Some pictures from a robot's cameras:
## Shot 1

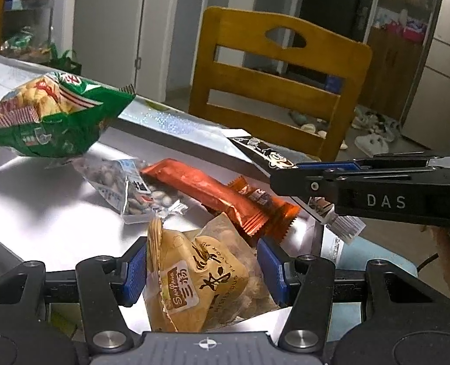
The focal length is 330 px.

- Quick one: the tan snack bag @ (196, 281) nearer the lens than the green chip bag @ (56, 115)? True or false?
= true
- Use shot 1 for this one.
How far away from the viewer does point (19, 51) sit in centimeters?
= 113.2
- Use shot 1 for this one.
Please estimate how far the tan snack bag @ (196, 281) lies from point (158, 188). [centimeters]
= 17.3
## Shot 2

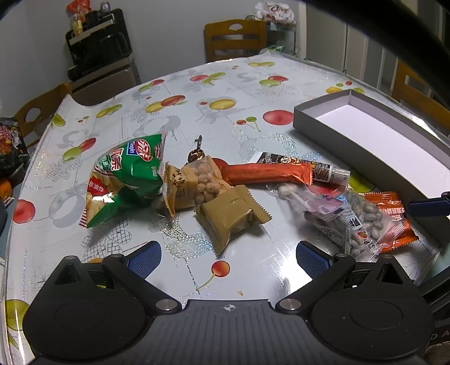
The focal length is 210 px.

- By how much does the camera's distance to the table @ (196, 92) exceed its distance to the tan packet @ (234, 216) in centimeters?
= 28.4
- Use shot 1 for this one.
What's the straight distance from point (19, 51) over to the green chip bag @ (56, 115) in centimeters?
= 129.8
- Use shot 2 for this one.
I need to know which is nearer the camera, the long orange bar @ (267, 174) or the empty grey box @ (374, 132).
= long orange bar
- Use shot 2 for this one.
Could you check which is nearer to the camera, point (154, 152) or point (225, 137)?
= point (154, 152)
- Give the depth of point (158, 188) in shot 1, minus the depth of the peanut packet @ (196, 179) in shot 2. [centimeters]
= 5.5
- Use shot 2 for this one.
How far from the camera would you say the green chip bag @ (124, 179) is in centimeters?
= 20.9
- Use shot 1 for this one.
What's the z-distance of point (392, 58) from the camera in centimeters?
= 304.1
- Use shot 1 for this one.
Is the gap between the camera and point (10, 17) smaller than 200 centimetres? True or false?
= true
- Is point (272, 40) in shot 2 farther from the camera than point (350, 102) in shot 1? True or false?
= true
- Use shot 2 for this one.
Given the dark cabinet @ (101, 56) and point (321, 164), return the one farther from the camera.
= dark cabinet @ (101, 56)
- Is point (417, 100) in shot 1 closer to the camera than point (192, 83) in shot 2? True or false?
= false
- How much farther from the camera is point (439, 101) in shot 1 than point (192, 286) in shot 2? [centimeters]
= 242.8
